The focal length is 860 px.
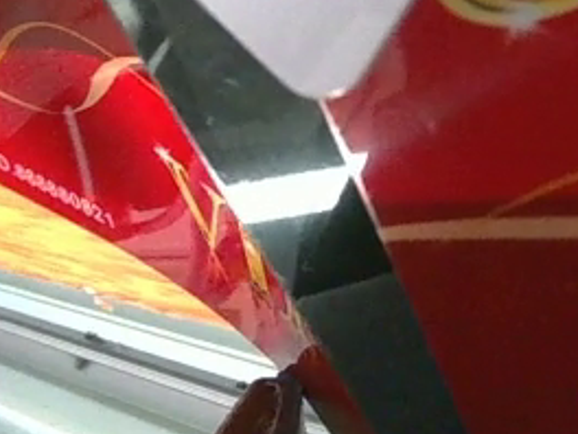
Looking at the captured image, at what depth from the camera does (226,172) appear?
2.53 inches

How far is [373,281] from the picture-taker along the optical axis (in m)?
0.064

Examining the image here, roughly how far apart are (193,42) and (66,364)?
0.141m

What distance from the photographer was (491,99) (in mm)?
51

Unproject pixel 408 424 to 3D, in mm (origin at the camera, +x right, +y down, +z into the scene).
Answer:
(10, 16, 71)

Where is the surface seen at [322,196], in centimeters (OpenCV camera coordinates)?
(0.2, -0.2, 6.2)

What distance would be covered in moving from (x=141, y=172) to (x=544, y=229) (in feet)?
0.186

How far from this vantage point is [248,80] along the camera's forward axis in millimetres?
60

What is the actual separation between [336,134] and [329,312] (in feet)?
0.051

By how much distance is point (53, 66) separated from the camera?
0.330 feet

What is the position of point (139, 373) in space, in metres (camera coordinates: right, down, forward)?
(-0.029, 0.030, 0.175)

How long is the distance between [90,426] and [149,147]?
91 mm

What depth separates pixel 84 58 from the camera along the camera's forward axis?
0.314 feet

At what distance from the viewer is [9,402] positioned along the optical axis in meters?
0.188

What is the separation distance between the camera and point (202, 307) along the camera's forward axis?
114mm

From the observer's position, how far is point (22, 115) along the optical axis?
0.111 metres
